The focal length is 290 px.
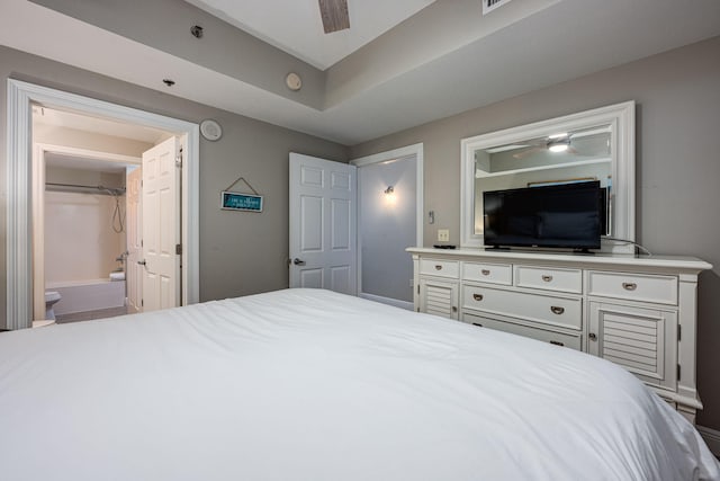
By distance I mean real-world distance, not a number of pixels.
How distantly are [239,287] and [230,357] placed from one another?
2.03 meters

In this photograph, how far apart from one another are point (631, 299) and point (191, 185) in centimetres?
320

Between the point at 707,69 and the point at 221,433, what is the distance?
2.95m

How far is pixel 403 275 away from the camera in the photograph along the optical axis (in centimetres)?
456

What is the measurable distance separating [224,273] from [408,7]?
2603mm

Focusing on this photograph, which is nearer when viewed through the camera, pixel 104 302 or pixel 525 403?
pixel 525 403

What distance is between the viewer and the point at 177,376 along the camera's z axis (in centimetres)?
84

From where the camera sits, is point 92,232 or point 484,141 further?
point 92,232

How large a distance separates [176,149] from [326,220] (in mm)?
1603

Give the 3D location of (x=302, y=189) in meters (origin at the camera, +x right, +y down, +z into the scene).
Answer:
(-0.64, -0.56, 3.21)

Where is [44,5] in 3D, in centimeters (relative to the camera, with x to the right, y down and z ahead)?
(-162, -120, 150)

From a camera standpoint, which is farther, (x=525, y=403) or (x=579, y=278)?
(x=579, y=278)

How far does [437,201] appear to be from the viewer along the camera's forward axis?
117 inches

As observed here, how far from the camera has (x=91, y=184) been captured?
5.08 metres

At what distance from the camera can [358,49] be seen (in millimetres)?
2406

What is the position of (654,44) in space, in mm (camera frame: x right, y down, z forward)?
(1784, -1187, 1773)

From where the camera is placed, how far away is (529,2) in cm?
153

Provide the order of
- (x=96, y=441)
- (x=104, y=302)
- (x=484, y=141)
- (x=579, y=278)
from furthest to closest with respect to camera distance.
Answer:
(x=104, y=302) > (x=484, y=141) > (x=579, y=278) > (x=96, y=441)

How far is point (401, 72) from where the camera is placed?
2.12m

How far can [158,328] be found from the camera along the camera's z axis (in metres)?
1.28

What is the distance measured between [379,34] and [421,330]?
87.1 inches

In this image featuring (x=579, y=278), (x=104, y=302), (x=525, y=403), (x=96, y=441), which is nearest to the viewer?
(x=96, y=441)

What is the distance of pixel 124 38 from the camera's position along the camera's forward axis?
5.69 ft
